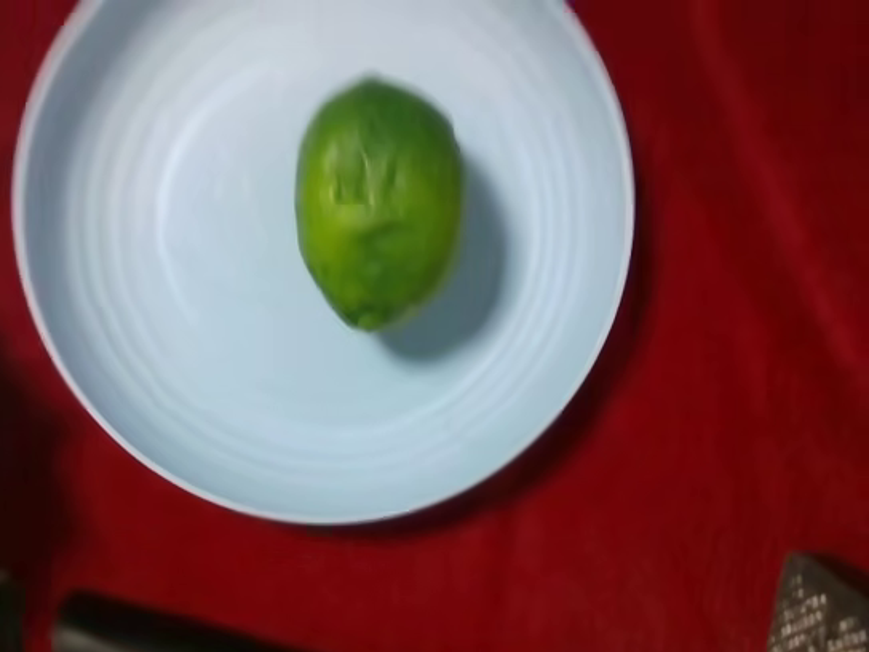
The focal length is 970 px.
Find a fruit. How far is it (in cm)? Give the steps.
Position in the image: (377, 198)
Edge pixels: (379, 79), (379, 329)
Size in pixels = 329 - 79 = 250 px
Actual size ~ 8.6 cm
Distance from the camera = focal length * actual size / size in pixels = 970 * 8.6 / 250 = 33.4 cm
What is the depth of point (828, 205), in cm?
38.2
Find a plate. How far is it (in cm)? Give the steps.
Position in the image: (200, 368)
Edge pixels: (19, 262), (628, 262)
Size in pixels = 628 - 19 = 609 px
Actual size ~ 22.1 cm
Distance from the camera = focal length * actual size / size in pixels = 970 * 22.1 / 609 = 35.2 cm
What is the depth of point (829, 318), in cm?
38.2
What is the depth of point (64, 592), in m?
0.389
